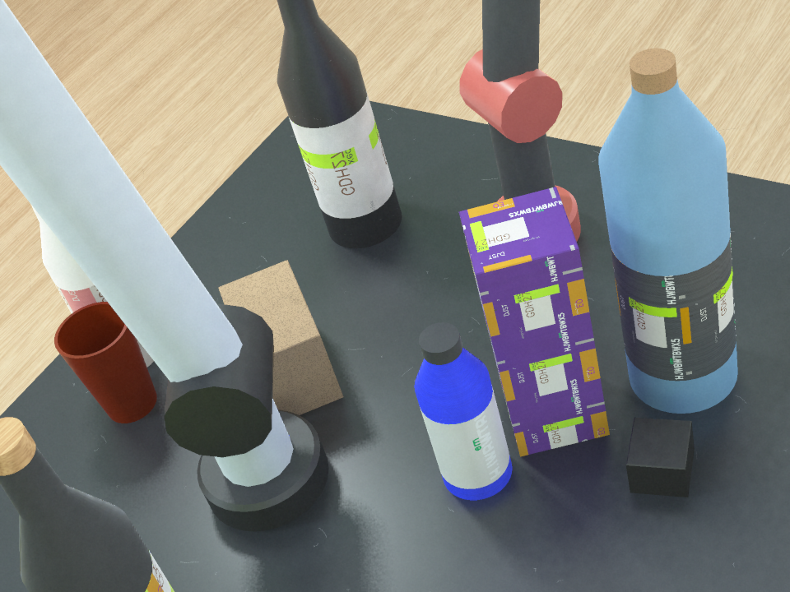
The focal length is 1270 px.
estimated width of the bottle at (671, 242) (cm)	8
farther object (the bottle at (671, 242) | the cup at (108, 367))	cup
